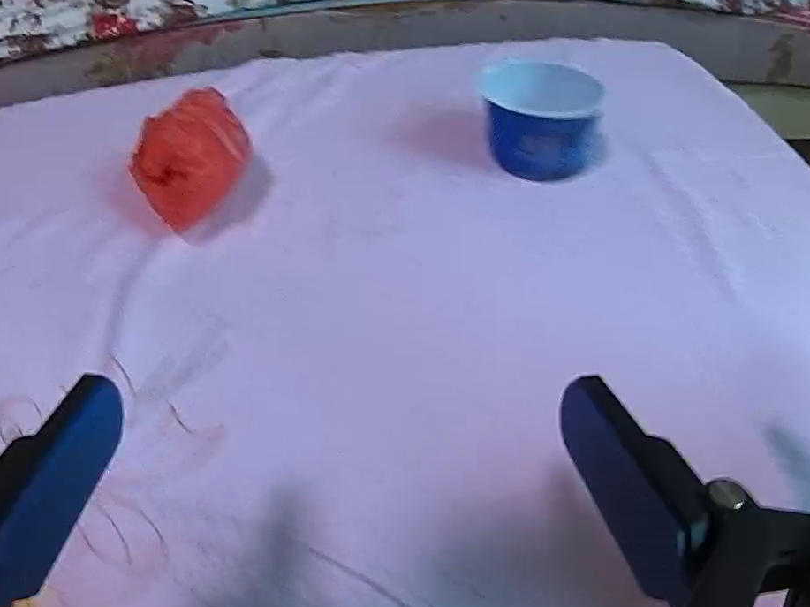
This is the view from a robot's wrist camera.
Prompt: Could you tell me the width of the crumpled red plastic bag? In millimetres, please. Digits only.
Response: 72

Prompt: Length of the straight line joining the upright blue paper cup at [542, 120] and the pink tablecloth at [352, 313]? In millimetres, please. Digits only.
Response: 152

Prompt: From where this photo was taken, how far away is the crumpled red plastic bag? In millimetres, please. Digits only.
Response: 283

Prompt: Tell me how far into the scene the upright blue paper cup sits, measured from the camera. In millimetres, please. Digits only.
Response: 287

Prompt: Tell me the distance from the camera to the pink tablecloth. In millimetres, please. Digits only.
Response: 254

